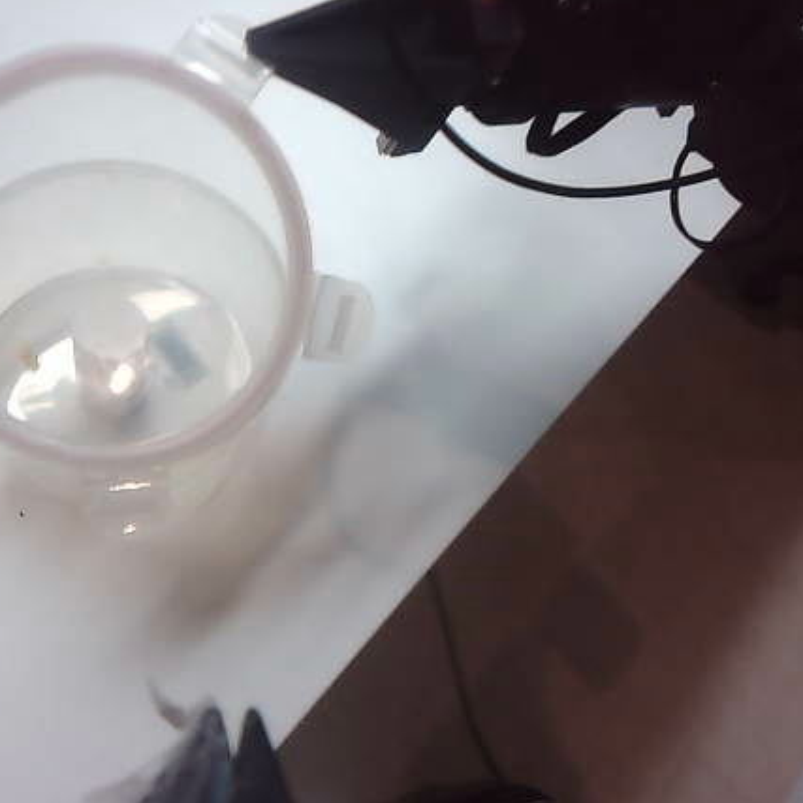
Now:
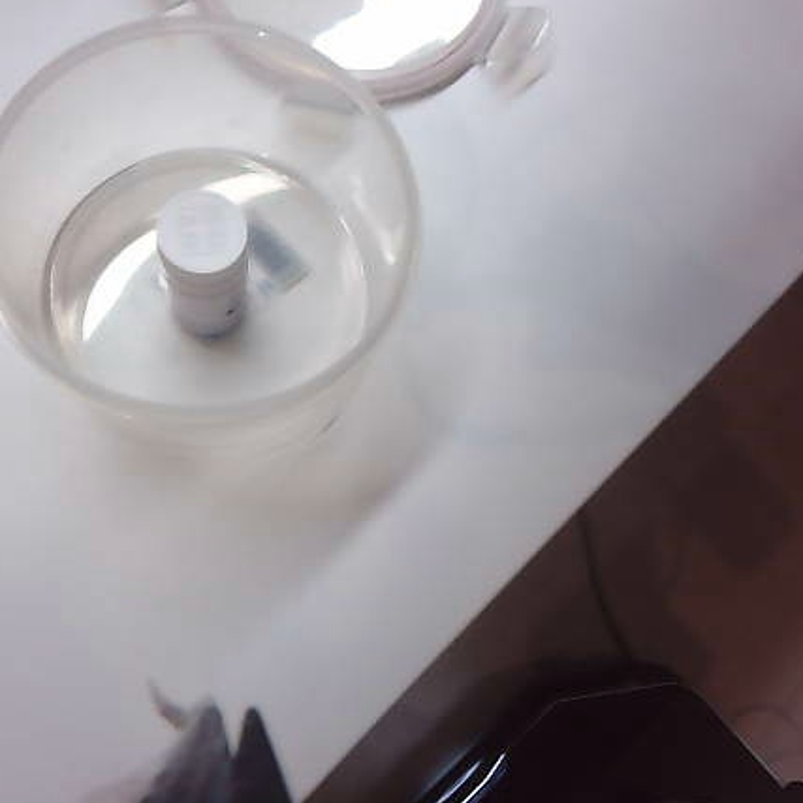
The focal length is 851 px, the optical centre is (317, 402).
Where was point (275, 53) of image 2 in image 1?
[180, 194]
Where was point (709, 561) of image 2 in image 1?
[572, 680]
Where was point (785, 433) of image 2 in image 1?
[633, 559]
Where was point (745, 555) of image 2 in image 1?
[604, 674]
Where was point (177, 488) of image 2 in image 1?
[79, 555]
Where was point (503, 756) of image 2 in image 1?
out of view
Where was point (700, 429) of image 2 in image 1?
[559, 555]
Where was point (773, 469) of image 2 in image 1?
[625, 592]
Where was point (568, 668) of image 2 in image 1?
[445, 791]
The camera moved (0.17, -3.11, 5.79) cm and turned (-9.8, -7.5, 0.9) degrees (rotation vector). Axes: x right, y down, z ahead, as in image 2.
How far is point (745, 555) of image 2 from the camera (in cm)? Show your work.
Match in image 1: (604, 674)
Lens distortion: small
With the camera's turn undone = (604, 674) rotated by (9.8, 7.5, -0.9) degrees = (724, 525)
Parallax in y = 525 − 555 = -30 px
Pixels from centre = 525 − 402 = 123 px
Depth = (focal length × move down − pixels from centre × move ahead) ÷ parallax = (851 × (-3.11) − 123 × 5.79) ÷ (-30) = (-2646.61 − 712.17) ÷ (-30) = -3358.78 ÷ (-30) = 112.0 cm
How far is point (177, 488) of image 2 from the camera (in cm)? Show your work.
Match in image 1: (79, 555)
Lens distortion: small
With the camera's turn undone = (79, 555) rotated by (9.8, 7.5, -0.9) degrees = (200, 408)
Parallax in y = 408 − 488 = -80 px
Pixels from centre = 408 − 402 = 6 px
Depth = (focal length × move down − pixels from centre × move ahead) ÷ parallax = (851 × (-3.11) − 6 × 5.79) ÷ (-80) = (-2646.61 − 34.74) ÷ (-80) = -2681.35 ÷ (-80) = 33.5 cm
